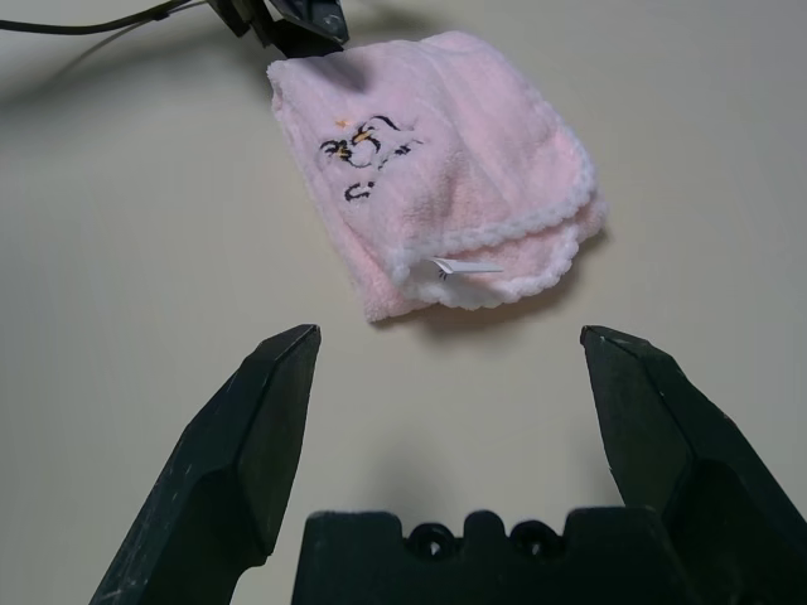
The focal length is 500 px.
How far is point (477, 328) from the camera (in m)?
0.209
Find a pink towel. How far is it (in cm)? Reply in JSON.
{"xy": [433, 154], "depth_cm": 21.7}
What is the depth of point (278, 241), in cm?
23.5
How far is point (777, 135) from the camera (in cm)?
29.2
